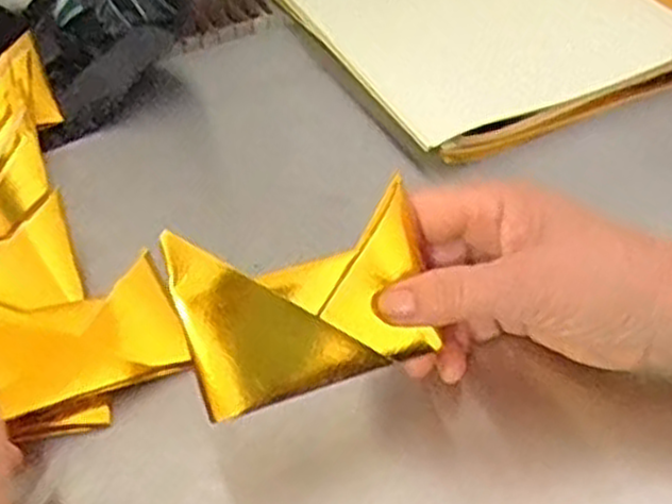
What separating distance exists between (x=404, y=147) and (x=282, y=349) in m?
0.212

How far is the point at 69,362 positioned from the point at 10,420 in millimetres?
35

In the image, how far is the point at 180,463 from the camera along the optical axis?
1.174 feet

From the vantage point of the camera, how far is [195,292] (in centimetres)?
32.3

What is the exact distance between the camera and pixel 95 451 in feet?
1.193

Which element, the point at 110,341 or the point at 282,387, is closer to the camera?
the point at 282,387

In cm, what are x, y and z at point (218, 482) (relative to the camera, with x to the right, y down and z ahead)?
(-4.8, 9.5, 35.0)

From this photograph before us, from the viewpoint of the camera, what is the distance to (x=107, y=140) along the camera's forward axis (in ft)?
1.772

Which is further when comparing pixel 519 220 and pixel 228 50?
pixel 228 50

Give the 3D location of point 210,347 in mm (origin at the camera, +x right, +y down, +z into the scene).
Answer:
(-48, 37, 326)

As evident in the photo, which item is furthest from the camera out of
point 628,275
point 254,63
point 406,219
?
point 254,63

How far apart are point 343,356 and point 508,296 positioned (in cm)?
6.8

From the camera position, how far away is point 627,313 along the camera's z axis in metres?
0.314

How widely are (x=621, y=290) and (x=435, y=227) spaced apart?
82mm

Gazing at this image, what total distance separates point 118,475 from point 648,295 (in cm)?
22.6

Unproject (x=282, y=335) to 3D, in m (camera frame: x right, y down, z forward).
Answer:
(-0.021, 0.032, 0.328)

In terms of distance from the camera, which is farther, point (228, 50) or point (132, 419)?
point (228, 50)

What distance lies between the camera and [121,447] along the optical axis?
1.200ft

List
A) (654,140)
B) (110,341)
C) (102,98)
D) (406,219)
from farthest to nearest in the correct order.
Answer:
(102,98) > (654,140) > (110,341) > (406,219)

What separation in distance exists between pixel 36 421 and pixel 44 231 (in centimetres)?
10.6

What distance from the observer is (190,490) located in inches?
13.74

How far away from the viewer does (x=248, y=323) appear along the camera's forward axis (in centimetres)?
32.6

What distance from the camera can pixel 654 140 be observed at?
0.491 m
